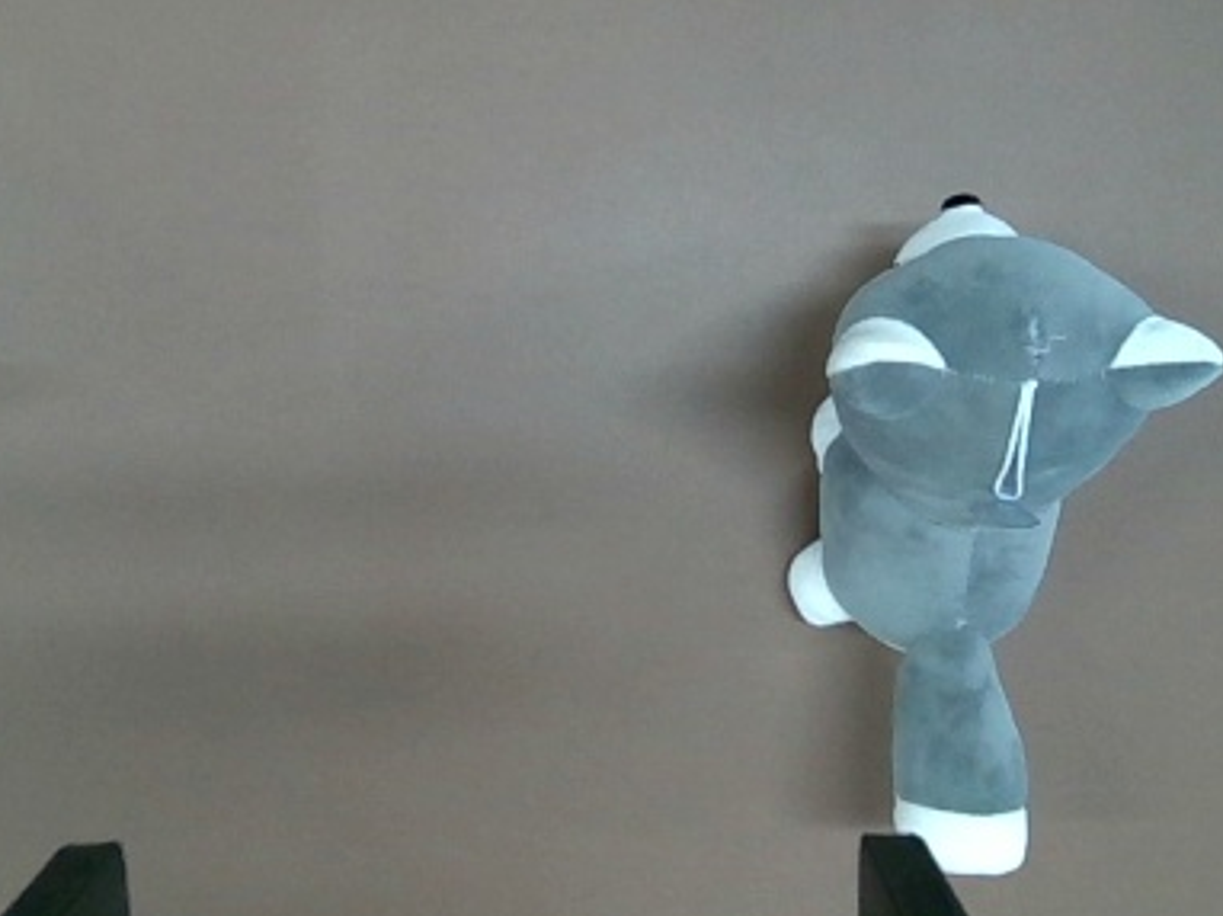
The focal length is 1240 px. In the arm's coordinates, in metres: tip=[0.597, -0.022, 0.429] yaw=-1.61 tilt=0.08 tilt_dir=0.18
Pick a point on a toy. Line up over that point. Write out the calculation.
Toy: at (994, 369)
Spot straight below the gripper: (563, 495)
Error right in the picture ≈ 0.156 m
Error up in the picture ≈ 0.059 m
Picture right, in the arm's axes = (cos(yaw), sin(yaw)) = (cos(-1.61), sin(-1.61)) = (-0.039, -0.999)
Picture up, in the arm's axes = (-sin(yaw), cos(yaw)) = (0.999, -0.039)
Move = error right × picture right + error up × picture up = 0.156 × (-0.039, -0.999) + 0.059 × (0.999, -0.039) = (0.053, -0.158) m
Target = tip + move = (0.597, -0.022) + (0.053, -0.158) = (0.650, -0.180) m
Distance to move = √(0.053² + (-0.158)²) = 0.167 m
Lined up before moving (within 0.02 m)? 0.167 ≥ 0.02, so no
